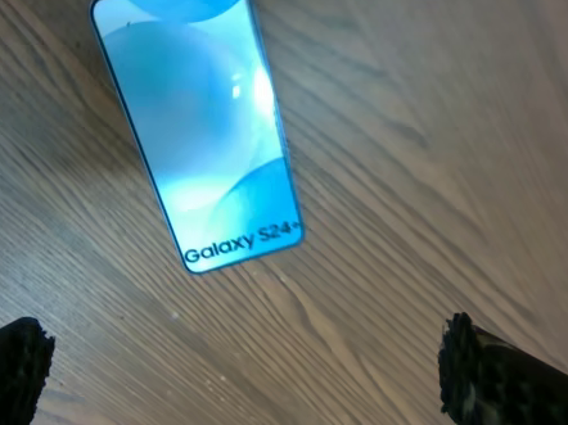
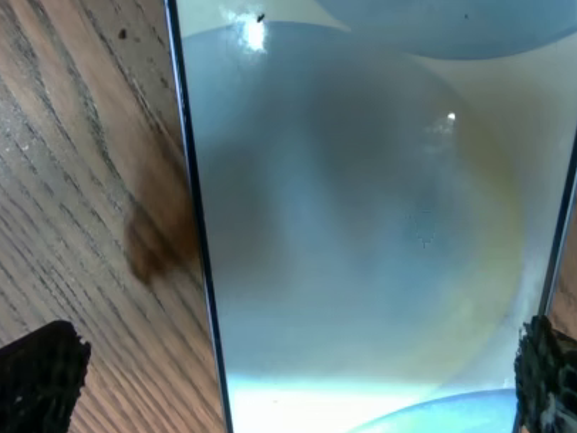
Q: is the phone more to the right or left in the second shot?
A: right
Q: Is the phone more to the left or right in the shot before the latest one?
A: left
